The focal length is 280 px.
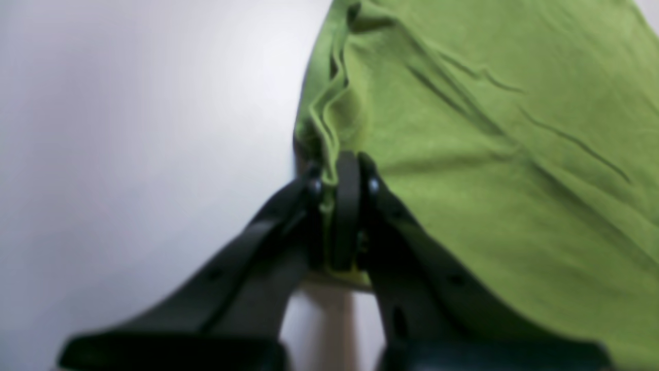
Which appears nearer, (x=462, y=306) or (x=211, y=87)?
(x=462, y=306)

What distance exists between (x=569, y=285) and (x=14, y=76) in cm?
29.1

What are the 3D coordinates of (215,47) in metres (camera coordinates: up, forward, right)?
(0.064, 0.126, -0.054)

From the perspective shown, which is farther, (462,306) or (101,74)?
(101,74)

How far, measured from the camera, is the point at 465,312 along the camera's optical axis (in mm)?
55

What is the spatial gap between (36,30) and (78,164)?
5.8cm

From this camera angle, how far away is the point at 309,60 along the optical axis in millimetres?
137

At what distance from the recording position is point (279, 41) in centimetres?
13.4

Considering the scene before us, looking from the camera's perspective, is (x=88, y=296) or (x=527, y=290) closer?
(x=88, y=296)

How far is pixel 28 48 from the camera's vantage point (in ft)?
0.36

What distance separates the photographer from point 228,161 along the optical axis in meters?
0.12

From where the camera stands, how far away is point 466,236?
154 millimetres

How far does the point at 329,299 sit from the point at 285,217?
64mm

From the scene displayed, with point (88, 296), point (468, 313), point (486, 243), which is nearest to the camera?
point (468, 313)

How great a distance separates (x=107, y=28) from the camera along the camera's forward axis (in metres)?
0.12

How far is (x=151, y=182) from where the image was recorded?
0.375ft

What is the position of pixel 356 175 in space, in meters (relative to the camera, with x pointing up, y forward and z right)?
(0.005, 0.103, 0.008)

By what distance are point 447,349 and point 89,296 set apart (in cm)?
12.9

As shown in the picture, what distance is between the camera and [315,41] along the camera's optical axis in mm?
139

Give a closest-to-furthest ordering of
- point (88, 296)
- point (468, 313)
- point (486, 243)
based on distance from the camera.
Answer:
point (468, 313) → point (88, 296) → point (486, 243)

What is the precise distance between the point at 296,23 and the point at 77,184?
118 millimetres

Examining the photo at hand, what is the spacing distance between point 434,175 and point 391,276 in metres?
0.09

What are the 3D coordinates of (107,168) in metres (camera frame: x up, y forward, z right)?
(0.008, 0.111, -0.091)
